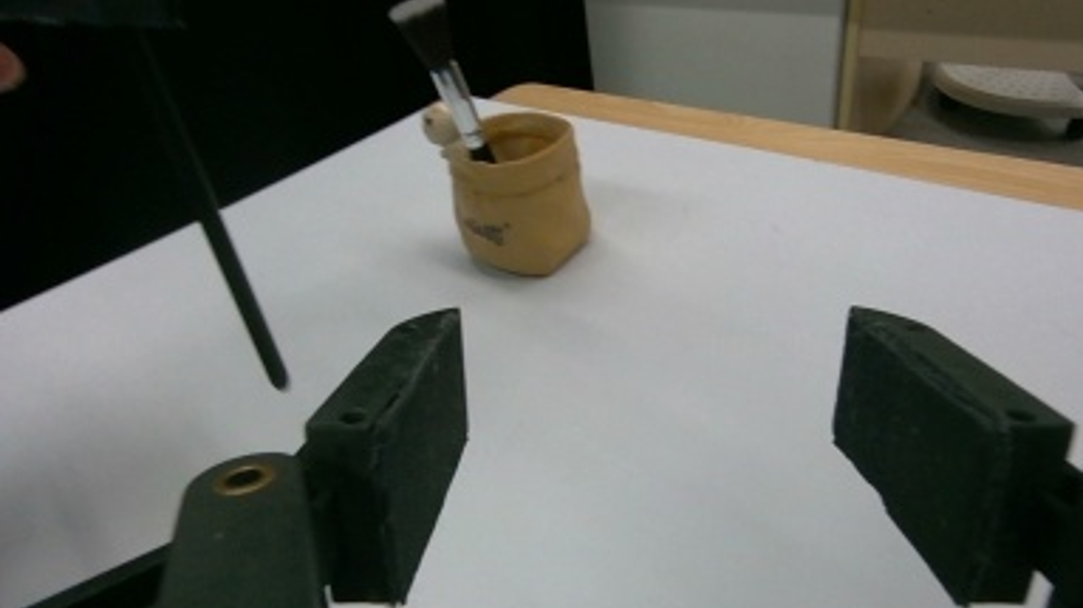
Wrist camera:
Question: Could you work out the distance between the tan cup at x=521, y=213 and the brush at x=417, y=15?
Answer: Around 111 millimeters.

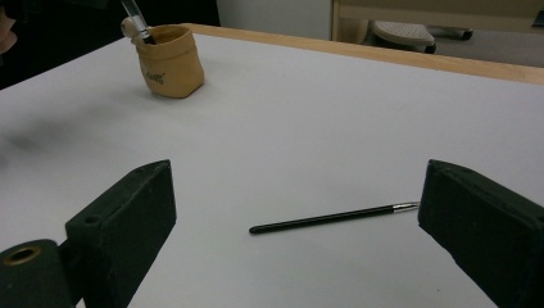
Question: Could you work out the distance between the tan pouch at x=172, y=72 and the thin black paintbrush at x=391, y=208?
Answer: Around 301 millimeters.

